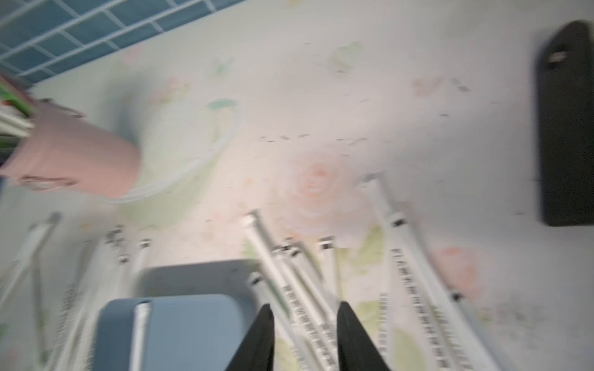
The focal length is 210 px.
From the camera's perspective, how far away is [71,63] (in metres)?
0.522

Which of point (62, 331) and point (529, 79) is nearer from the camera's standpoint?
point (529, 79)

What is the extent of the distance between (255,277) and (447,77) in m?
0.307

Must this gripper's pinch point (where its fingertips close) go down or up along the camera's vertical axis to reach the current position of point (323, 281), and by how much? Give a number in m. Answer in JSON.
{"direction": "down", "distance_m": 0.035}

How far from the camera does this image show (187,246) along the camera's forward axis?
0.940 feet

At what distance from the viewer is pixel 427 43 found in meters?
0.254

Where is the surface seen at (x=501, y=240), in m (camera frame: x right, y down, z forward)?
(0.179, 0.040, 0.185)

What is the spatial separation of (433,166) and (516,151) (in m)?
0.071

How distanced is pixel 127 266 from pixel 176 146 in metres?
0.184

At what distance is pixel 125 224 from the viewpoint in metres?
0.335

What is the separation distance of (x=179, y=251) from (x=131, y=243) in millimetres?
97

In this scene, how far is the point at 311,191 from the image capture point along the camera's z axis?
0.823 ft

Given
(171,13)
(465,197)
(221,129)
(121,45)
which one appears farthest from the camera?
(121,45)

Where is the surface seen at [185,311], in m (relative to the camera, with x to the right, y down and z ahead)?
(-0.143, 0.139, 0.260)

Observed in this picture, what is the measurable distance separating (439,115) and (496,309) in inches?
7.04

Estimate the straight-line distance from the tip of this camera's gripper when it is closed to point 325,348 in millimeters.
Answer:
137

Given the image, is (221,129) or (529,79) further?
(221,129)

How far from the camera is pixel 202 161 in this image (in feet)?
1.039

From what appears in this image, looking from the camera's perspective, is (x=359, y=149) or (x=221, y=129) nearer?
(x=359, y=149)

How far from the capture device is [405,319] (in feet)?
0.626

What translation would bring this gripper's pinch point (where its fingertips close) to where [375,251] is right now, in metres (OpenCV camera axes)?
(0.076, 0.005, 0.118)

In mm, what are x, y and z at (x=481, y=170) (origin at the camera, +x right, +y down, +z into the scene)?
(177, -20, 203)

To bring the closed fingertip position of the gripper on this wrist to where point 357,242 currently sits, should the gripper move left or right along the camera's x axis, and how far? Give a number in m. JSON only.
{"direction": "right", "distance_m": 0.060}

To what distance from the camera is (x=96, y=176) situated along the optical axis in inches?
11.26

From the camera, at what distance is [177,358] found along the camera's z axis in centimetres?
24.9

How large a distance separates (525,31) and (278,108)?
28.6cm

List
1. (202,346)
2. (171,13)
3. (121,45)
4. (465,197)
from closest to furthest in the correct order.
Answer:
1. (465,197)
2. (202,346)
3. (171,13)
4. (121,45)
